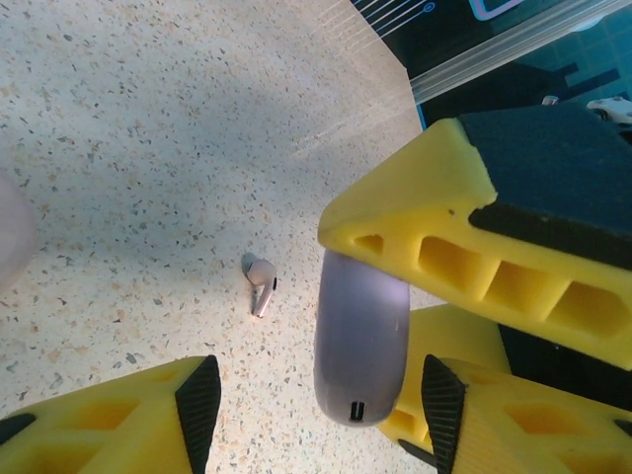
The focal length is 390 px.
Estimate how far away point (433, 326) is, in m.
0.128
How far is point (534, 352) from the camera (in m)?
0.121
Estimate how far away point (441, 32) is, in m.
0.651
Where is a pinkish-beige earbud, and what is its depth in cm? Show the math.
Position in the image: (262, 272)
Edge pixels: (257, 259), (267, 305)
Size in pixels = sqrt((267 - 257)^2 + (305 - 259)^2) = 47 px
Physical size: about 2.7 cm
Distance from the camera = focal length * physical size / size in pixels = 390 * 2.7 / 47 = 22.4 cm
